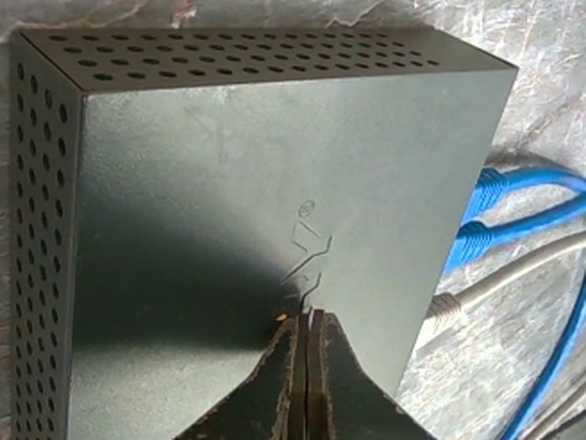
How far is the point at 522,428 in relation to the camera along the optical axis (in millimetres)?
385

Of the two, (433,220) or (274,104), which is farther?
(433,220)

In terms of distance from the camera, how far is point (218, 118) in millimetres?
106

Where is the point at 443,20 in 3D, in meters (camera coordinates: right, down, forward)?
(0.036, -0.047, 0.167)

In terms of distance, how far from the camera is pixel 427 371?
0.885ft

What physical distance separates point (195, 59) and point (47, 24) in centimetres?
2.3

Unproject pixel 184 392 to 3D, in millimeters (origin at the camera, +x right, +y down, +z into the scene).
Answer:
(-21, 34, 136)

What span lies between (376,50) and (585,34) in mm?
108

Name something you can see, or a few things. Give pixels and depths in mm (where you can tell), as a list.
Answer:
- blue plug (488, 188)
- grey plug (451, 303): 216 mm

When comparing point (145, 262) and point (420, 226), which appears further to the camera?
point (420, 226)

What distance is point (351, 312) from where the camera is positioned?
0.525ft

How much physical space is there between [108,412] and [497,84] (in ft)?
0.335

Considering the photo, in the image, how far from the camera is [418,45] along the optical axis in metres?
0.149

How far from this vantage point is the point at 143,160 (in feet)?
0.333

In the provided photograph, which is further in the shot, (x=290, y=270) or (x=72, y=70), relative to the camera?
(x=290, y=270)

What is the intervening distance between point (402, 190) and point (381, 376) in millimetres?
63

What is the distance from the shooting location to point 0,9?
104 mm

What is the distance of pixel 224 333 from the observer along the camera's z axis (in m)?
0.134
